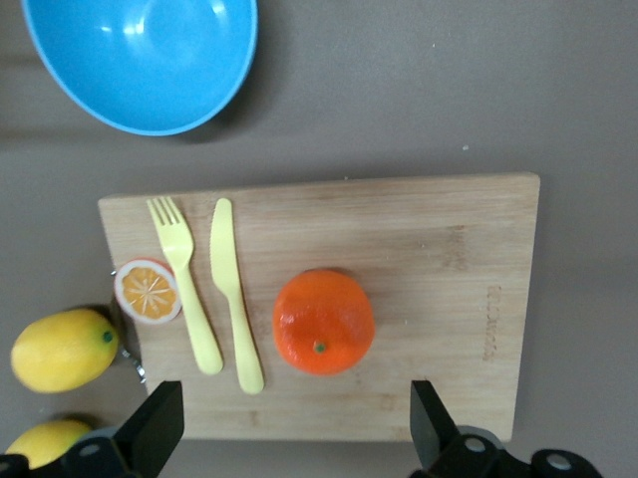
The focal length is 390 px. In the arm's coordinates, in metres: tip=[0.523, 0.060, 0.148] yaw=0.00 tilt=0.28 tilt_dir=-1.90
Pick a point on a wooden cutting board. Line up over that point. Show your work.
Wooden cutting board: pixel (437, 248)
Going straight down, the gripper lands at: (326, 257)
Gap right in the picture ≈ 0.084 m
Gap up in the picture ≈ 0.009 m
Picture right, in the arm's axes = (cos(yaw), sin(yaw)) = (cos(0.00), sin(0.00)) = (1.000, 0.000)
Picture up, in the arm's axes = (-sin(yaw), cos(yaw)) = (0.000, 1.000)
Move = gap right * picture right + gap up * picture up = 0.084 * (1.000, 0.000) + 0.009 * (0.000, 1.000) = (0.084, 0.009) m
Target = tip + move = (0.523, 0.060) + (0.084, 0.009) = (0.607, 0.069) m
Length of the move = sqrt(0.084^2 + 0.009^2) = 0.084 m
Lined up to begin with (within 0.02 m)? 0.084 >= 0.02, so no
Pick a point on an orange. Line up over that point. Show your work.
Orange: pixel (322, 314)
Going straight down, the gripper lands at: (326, 257)
Gap right in the picture ≈ 0.002 m
Gap up in the picture ≈ -0.019 m
Picture right, in the arm's axes = (cos(yaw), sin(yaw)) = (cos(0.00), sin(0.00)) = (1.000, 0.000)
Picture up, in the arm's axes = (-sin(yaw), cos(yaw)) = (0.000, 1.000)
Move = gap right * picture right + gap up * picture up = 0.002 * (1.000, 0.000) + (-0.019) * (0.000, 1.000) = (0.002, -0.019) m
Target = tip + move = (0.523, 0.060) + (0.002, -0.019) = (0.525, 0.041) m
Length of the move = sqrt(0.002^2 + (-0.019)^2) = 0.019 m
Lined up to begin with (within 0.02 m)? 0.019 < 0.02, so yes
